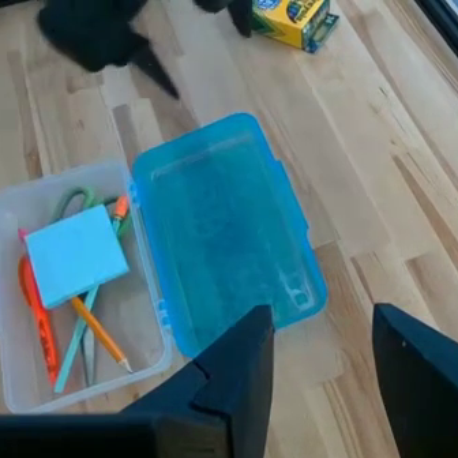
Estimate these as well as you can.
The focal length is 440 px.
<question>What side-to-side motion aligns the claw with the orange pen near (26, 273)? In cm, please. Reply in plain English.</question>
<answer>Seen from the wrist camera, the orange pen near (26, 273) is offset from the fingertips by 26.1 centimetres left.</answer>
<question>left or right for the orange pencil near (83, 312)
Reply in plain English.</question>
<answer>To center on the orange pencil near (83, 312), the arm must translate left.</answer>
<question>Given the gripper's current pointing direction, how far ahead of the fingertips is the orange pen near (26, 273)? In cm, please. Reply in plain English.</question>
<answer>Along the tool axis, the orange pen near (26, 273) sits beyond the tool tip by 28.9 centimetres.</answer>
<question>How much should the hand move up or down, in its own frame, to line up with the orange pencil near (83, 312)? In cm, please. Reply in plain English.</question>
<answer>The up/down offset of the orange pencil near (83, 312) from the tool axis, in the gripper's own frame, is 13.7 centimetres down.</answer>
